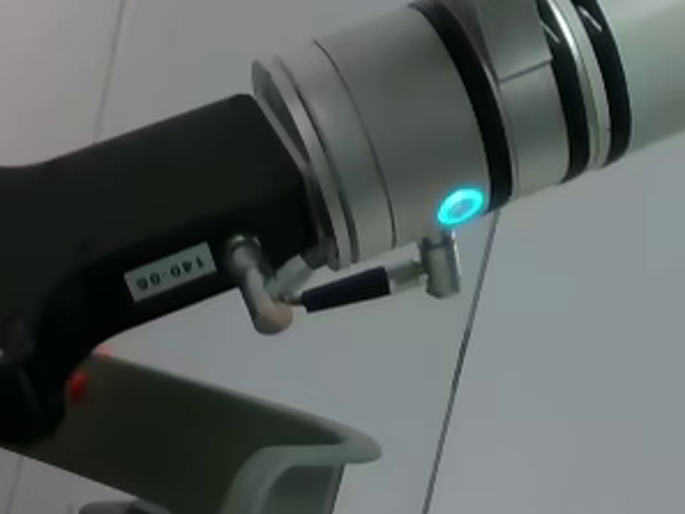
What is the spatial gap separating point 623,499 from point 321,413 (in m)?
0.215

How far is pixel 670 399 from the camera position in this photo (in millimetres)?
872

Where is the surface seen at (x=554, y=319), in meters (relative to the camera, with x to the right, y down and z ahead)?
(0.139, 0.041, 0.911)

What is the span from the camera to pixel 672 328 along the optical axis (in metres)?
0.876

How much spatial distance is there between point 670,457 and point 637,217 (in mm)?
155

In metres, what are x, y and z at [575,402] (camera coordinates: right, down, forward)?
(0.151, 0.094, 0.900)

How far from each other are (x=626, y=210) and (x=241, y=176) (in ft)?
1.905

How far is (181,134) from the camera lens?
1.187 feet

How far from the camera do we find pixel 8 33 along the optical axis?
1.829 feet

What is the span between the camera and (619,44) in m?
0.365

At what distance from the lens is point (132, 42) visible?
2.016 feet

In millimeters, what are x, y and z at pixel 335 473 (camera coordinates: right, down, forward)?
(-2, 52, 333)

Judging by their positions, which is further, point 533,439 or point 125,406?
point 533,439

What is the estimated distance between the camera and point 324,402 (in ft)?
2.639

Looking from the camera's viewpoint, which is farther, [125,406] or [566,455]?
[566,455]

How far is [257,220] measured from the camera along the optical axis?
14.01 inches

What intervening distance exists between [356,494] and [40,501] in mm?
270

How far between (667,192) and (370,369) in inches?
8.87

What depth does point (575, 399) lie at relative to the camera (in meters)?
0.900

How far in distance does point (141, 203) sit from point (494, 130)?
0.090 meters
